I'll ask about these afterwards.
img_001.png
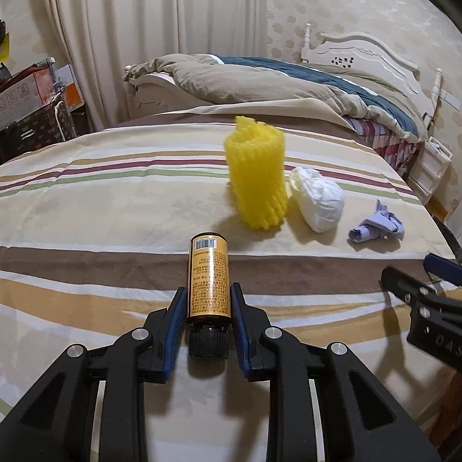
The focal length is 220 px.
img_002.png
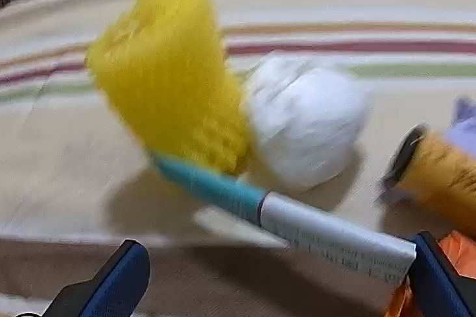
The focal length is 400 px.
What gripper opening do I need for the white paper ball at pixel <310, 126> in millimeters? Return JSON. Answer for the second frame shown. {"answer_mm": 42}
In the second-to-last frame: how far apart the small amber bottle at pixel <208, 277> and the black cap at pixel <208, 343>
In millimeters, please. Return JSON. {"answer_mm": 33}
